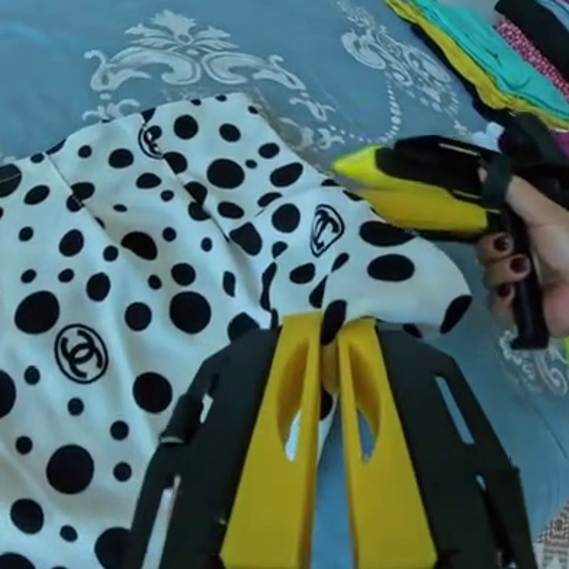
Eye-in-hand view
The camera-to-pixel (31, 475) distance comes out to 190 millimetres.
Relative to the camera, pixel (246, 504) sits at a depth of 68 millimetres.
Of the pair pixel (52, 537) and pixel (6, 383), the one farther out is pixel (6, 383).
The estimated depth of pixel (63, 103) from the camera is 327 millimetres.
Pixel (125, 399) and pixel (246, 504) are 188 millimetres apart.
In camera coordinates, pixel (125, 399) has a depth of 231 millimetres.
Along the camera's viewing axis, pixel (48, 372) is 222 millimetres out.
